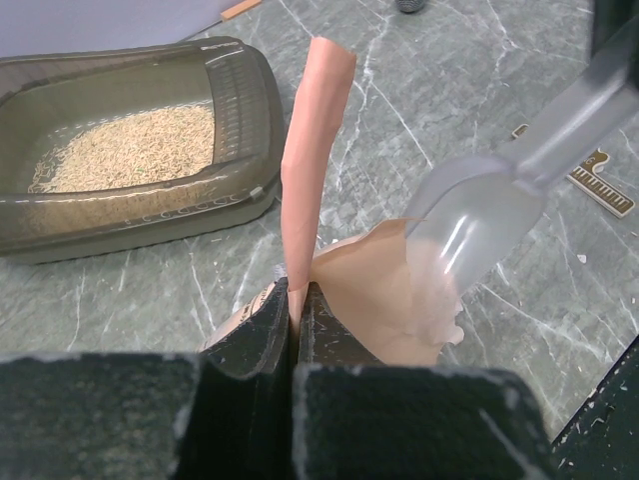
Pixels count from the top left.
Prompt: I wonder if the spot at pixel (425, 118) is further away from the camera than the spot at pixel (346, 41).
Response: nope

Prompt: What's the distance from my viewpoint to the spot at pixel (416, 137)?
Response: 18.9 in

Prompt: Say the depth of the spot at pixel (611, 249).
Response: 15.1 in

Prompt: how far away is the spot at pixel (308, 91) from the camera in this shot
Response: 3.8 in

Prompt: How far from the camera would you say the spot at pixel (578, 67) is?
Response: 20.6 in

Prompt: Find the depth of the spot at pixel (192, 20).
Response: 26.1 in

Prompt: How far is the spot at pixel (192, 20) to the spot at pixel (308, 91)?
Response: 27.3 in

